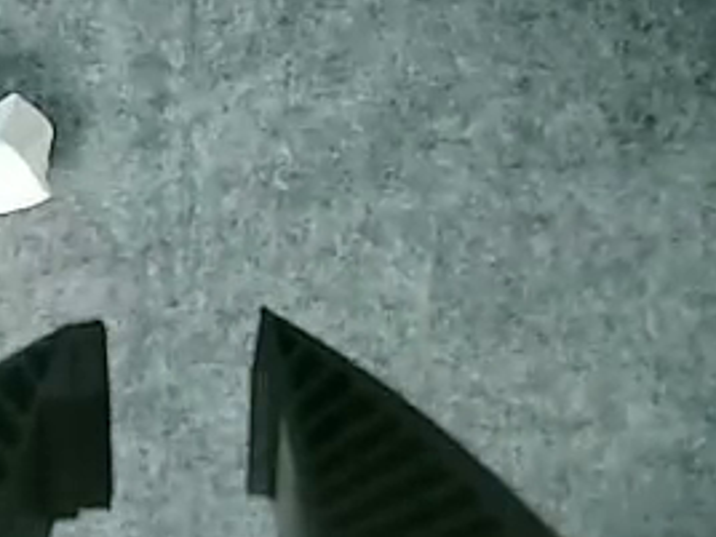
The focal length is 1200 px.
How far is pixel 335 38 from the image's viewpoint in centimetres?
21.7

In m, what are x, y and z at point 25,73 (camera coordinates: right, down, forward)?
(-0.062, -0.036, 0.217)

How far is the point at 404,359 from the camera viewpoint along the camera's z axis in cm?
23.3

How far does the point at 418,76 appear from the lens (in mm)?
219

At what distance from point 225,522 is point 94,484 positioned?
0.393 ft

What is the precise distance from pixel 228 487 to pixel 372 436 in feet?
0.433

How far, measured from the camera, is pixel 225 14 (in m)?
0.215

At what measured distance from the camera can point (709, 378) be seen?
234 mm

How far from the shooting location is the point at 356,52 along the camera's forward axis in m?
0.218

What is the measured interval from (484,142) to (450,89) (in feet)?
0.038

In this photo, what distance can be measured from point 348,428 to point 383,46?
0.381ft

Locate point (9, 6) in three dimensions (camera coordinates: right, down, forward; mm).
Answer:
(-64, -48, 214)

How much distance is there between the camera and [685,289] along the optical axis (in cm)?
23.1

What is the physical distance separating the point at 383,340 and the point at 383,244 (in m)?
0.018

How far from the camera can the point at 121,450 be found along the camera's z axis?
238mm

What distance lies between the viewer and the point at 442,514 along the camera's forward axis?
103 millimetres

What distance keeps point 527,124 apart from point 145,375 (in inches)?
3.40

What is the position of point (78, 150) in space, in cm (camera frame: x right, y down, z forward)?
(-5.2, -2.2, 22.1)
